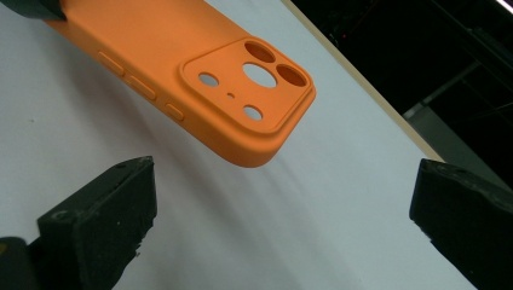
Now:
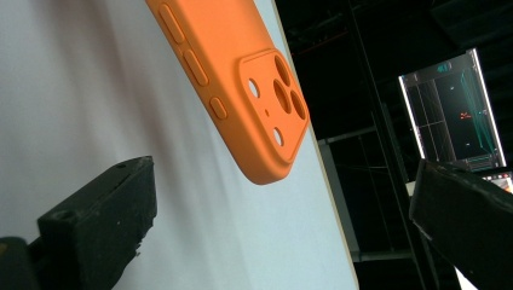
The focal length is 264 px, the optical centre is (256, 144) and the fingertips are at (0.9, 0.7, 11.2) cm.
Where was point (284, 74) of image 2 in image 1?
[265, 53]
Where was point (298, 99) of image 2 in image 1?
[292, 69]
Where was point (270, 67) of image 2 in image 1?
[237, 54]
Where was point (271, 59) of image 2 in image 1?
[239, 47]
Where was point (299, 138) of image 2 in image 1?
[295, 105]
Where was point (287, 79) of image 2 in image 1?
[271, 56]
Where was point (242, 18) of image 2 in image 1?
[193, 27]
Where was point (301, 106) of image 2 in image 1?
[300, 74]
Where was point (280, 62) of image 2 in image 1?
[256, 45]
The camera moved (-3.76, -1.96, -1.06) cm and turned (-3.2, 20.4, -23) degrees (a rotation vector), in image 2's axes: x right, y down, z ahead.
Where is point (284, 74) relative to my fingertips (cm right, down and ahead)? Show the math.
Match in image 1: (265, 53)
Lens distortion: small
Corrected for the turn = (265, 53) rotated by (3.2, -20.4, 23) degrees = (211, 26)
Parallax in x = 211 - 284 = -73 px
Pixels from centre = 211 - 256 = -45 px
Depth = (focal length × move right - pixels from centre × move ahead) / parallax = (264 × (-3.76) - (-45) × (-1.06)) / (-73) = (-992.64 - 47.7) / (-73) = -1040.34 / (-73) = 14.3 cm
Right of the camera = (x - centre x) × depth / focal length = (284 - 256) × 14.3 / 264 = 1.5 cm
Down from the camera = (y - centre y) × depth / focal length = (74 - 144) × 14.3 / 264 = -3.8 cm
From the fingertips = (right, down, depth) - fingertips = (1.5, -3.8, 14.3) - (0.9, 0.7, 11.2) = (0.6, -4.5, 3.1) cm
Between the fingers? no
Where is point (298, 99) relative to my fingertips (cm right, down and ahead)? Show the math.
Match in image 1: (292, 69)
Lens distortion: small
Corrected for the turn = (292, 69) rotated by (3.2, -20.4, 23) degrees = (229, 55)
Parallax in x = 229 - 298 = -69 px
Pixels from centre = 229 - 256 = -27 px
Depth = (focal length × move right - pixels from centre × move ahead) / parallax = (264 × (-3.76) - (-27) × (-1.06)) / (-69) = (-992.64 - 28.62) / (-69) = -1021.26 / (-69) = 14.8 cm
Right of the camera = (x - centre x) × depth / focal length = (298 - 256) × 14.8 / 264 = 2.4 cm
Down from the camera = (y - centre y) × depth / focal length = (99 - 144) × 14.8 / 264 = -2.5 cm
From the fingertips = (right, down, depth) - fingertips = (2.4, -2.5, 14.8) - (0.9, 0.7, 11.2) = (1.5, -3.2, 3.6) cm
Between the fingers? no
